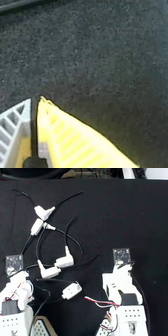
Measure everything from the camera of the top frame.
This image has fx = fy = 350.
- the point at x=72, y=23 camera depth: 137 mm
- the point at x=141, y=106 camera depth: 139 mm
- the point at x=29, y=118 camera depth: 117 mm
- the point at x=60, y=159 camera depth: 101 mm
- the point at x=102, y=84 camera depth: 138 mm
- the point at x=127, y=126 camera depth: 138 mm
